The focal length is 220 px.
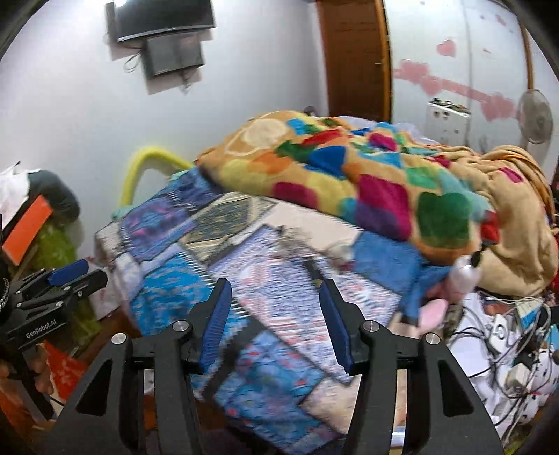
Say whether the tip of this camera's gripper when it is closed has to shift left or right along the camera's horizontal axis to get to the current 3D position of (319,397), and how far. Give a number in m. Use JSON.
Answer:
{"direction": "right", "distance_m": 0.059}

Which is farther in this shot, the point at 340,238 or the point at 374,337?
the point at 340,238

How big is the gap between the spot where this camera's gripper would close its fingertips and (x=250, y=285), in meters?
0.252

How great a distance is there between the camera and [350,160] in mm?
530

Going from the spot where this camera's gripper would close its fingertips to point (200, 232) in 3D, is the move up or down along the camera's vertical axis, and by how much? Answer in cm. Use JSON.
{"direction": "up", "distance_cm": 3.5}

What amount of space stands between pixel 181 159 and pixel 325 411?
143.3 centimetres

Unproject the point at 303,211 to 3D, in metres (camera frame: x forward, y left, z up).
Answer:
(0.502, -0.071, 0.047)

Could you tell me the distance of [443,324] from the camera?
11.85 inches

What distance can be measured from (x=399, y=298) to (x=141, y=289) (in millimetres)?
527

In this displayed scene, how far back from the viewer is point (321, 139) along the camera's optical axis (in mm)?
689

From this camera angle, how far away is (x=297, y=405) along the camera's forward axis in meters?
0.223

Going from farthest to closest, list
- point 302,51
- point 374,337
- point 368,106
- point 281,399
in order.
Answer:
point 368,106 > point 302,51 > point 281,399 > point 374,337

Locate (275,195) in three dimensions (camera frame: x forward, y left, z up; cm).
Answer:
(59.1, -0.6, 10.0)

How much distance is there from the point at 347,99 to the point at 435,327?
277.9cm

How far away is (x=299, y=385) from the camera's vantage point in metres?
0.233

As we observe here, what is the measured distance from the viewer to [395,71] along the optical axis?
127.6 centimetres

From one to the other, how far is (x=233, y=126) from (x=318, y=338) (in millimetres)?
1720

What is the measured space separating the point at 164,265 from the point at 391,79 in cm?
215.8

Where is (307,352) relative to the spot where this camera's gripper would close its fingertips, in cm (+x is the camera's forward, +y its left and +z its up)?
(13.8, -4.8, -13.3)

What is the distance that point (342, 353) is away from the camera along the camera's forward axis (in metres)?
0.067

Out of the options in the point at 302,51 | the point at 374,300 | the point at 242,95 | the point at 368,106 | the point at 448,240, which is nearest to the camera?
the point at 374,300

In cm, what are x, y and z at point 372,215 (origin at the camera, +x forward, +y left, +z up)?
(45.7, -23.0, 3.8)

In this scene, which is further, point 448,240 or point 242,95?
point 242,95

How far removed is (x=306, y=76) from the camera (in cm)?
208.4

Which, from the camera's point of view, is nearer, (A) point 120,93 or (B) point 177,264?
(B) point 177,264

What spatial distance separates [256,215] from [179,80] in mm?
1239

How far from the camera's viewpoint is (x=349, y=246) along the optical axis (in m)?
0.366
